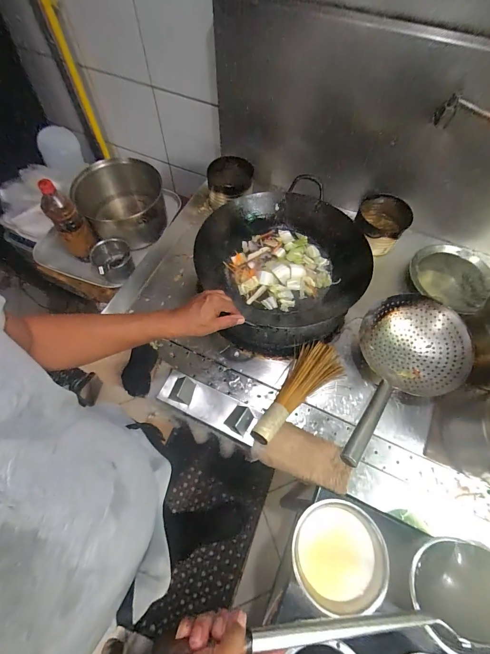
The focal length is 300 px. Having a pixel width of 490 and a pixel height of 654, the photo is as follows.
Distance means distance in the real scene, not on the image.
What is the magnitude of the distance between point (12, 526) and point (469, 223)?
4.203 ft

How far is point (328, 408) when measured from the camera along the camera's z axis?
2.442 feet

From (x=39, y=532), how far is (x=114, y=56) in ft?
4.85

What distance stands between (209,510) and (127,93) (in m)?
1.71

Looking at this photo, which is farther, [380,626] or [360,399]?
[360,399]

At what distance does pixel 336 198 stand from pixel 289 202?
371mm

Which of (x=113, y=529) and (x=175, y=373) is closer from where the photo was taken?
(x=113, y=529)

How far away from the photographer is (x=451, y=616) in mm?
461

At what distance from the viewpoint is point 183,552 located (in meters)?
1.16

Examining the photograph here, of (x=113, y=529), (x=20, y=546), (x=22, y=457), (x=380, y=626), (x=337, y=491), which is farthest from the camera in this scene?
(x=337, y=491)

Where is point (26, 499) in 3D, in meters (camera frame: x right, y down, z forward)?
(-0.163, 0.129, 0.222)

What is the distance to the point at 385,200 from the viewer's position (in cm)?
90.9

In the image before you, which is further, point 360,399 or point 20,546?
point 360,399

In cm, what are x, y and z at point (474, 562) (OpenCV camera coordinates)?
(38.0, 38.9, 49.2)

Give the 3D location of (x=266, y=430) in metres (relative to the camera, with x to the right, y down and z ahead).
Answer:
(0.045, 0.219, 0.632)

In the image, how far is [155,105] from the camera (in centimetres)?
115.4

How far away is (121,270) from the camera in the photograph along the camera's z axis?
3.047 feet

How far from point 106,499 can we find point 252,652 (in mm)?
251

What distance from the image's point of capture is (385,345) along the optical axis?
30.53 inches

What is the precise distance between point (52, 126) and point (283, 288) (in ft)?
3.81

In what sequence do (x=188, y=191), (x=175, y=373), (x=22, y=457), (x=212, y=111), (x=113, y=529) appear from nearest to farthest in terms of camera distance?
(x=22, y=457)
(x=113, y=529)
(x=175, y=373)
(x=212, y=111)
(x=188, y=191)

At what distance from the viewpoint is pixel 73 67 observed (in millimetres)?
1165

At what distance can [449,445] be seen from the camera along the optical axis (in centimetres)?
68.5
